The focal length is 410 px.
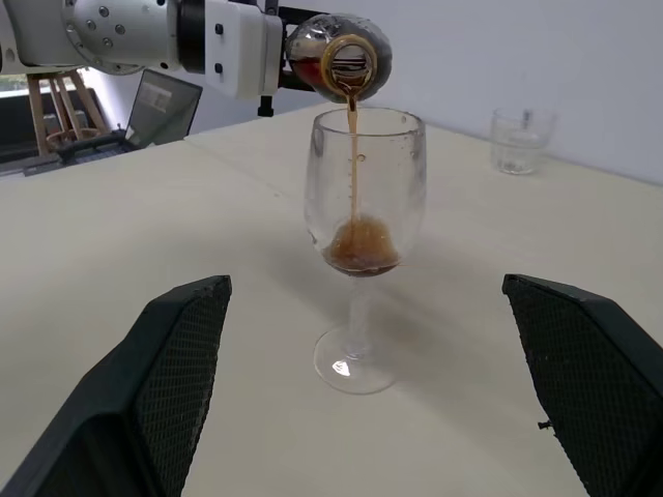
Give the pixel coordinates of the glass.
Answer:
[362,222]

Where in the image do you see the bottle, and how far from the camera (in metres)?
(339, 54), 0.221 metres

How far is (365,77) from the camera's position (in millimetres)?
226

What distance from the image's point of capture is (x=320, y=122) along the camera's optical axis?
22.4 centimetres

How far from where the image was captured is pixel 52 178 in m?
0.627

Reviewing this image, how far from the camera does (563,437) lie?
78mm

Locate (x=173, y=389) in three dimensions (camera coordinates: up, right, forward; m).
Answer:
(-0.023, -0.025, 0.068)

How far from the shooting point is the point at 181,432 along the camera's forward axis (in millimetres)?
70

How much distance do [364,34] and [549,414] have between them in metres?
0.204

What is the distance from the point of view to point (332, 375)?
29.6cm

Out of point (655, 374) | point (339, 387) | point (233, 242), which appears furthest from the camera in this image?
point (233, 242)

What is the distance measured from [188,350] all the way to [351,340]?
0.830ft

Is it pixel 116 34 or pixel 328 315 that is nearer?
pixel 116 34

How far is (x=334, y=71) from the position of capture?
0.740 ft

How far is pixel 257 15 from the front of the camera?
20.6cm

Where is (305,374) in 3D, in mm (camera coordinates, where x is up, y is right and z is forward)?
(-91, -14, 298)

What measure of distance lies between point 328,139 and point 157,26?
0.451ft

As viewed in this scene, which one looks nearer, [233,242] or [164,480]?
[164,480]

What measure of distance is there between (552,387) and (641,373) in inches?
0.92
